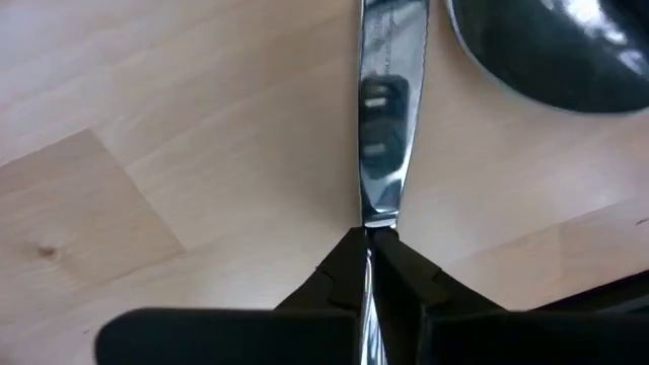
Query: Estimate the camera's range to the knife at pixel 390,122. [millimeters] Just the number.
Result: 92
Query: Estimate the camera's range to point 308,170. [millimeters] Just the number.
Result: 101
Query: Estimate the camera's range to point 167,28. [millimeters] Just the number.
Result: 80
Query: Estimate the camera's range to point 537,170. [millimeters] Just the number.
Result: 109
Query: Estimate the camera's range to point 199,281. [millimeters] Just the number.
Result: 117
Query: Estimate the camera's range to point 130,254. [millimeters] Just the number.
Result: 109
